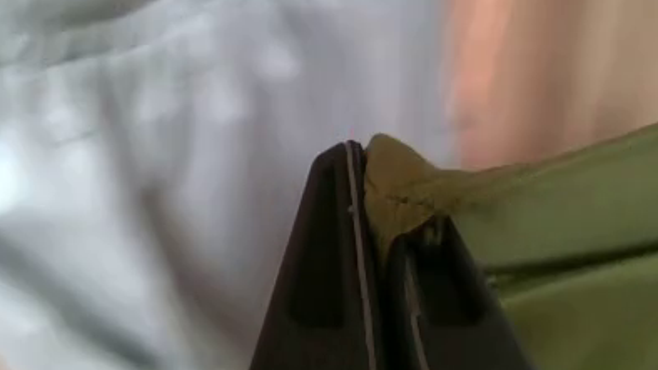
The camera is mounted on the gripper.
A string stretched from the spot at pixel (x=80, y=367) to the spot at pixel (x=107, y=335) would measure 16 mm.
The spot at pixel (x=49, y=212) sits 155 mm from the camera.
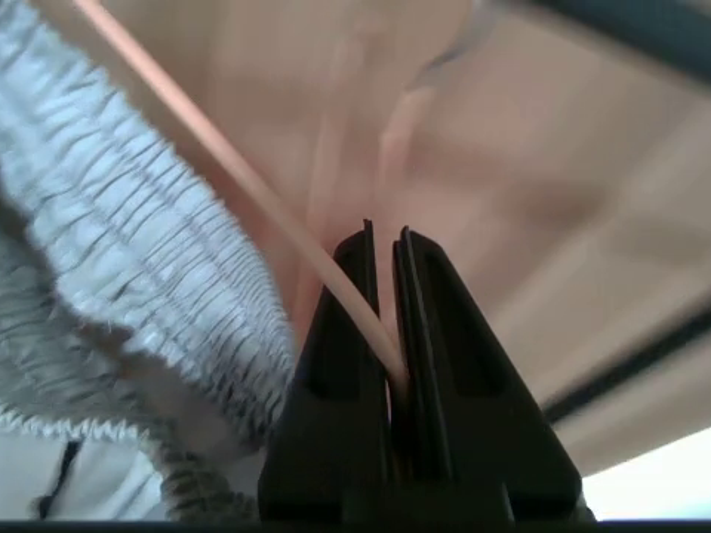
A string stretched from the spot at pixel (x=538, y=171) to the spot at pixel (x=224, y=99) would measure 384 mm.
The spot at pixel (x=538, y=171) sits 601 mm from the camera.
